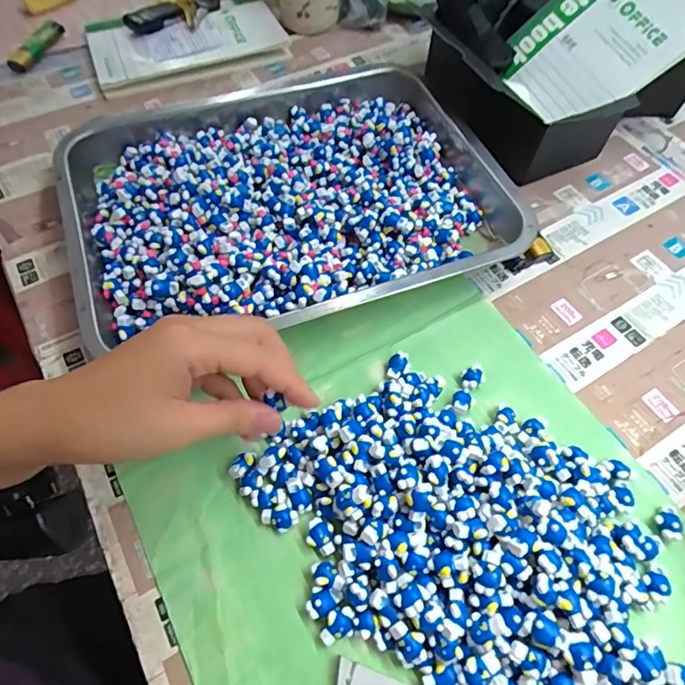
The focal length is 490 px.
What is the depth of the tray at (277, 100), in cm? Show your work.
Endpoints: (70, 282), (522, 197)
True size ≈ 39.7 cm
Size in pixels = sqrt((522 - 70)^2 + (282 - 197)^2) = 460 px
Depth = focal length * true size / size in pixels = 490 * 39.7 / 460 = 42.3 cm
